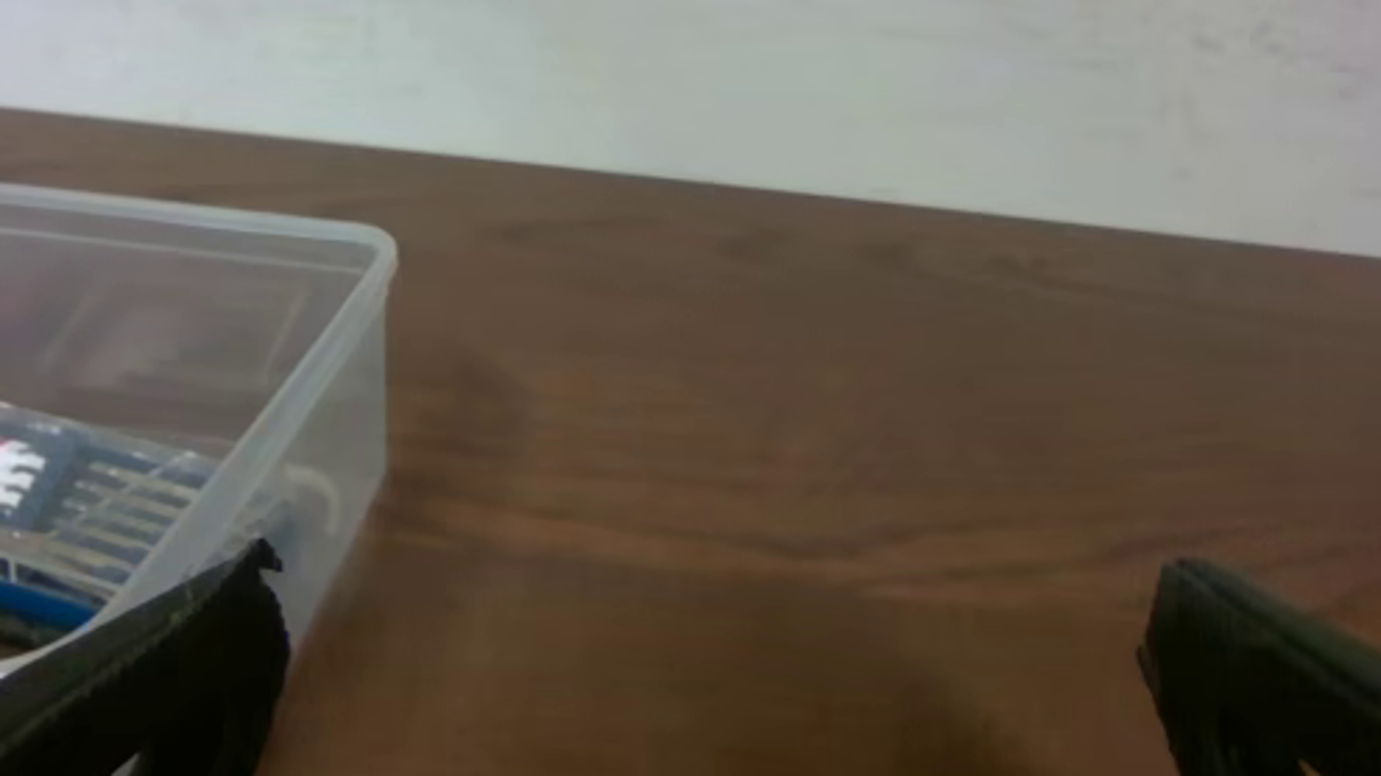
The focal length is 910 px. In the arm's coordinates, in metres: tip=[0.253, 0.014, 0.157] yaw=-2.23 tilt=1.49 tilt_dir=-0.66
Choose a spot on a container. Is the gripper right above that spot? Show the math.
Container: pixel (165, 322)
Going straight down, the gripper lands: below the image
Error right in the image ≈ -0.196 m
Error up in the image ≈ 0.221 m
Image right, in the arm's axes = (cos(yaw), sin(yaw)) = (cos(-2.23), sin(-2.23)) = (-0.612, -0.790)
Image up, in the arm's axes = (-sin(yaw), cos(yaw)) = (0.790, -0.612)
Move = error right · image right + error up · image up = -0.196 · (-0.612, -0.790) + 0.221 · (0.790, -0.612) = (0.295, 0.020) m
Goal = tip + move = (0.253, 0.014) + (0.295, 0.020) = (0.548, 0.034) m
Distance to move = √(0.295² + 0.020²) = 0.296 m
Lined up (within 0.02 m)? 0.296 ≥ 0.02, so no
